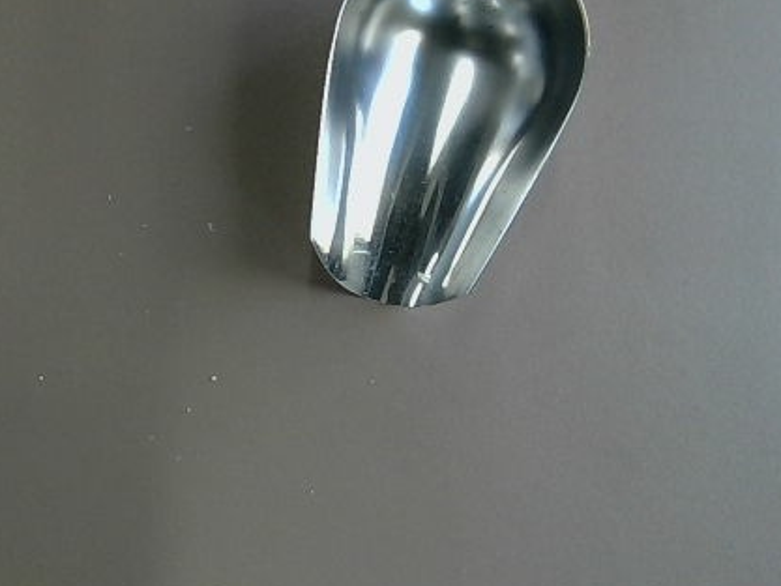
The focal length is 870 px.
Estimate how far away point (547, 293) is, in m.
0.365
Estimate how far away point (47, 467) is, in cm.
35.2
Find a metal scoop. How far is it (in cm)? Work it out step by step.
Position in the image: (459, 40)
Endpoints: (330, 56), (572, 105)
Apparent span = √((572 − 330)² + (105 − 56)²) = 247 px
Real span ≈ 9.6 cm
Distance = focal length × real span / apparent span = 870 × 9.6 / 247 = 33.8 cm
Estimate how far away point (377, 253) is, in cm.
35.5
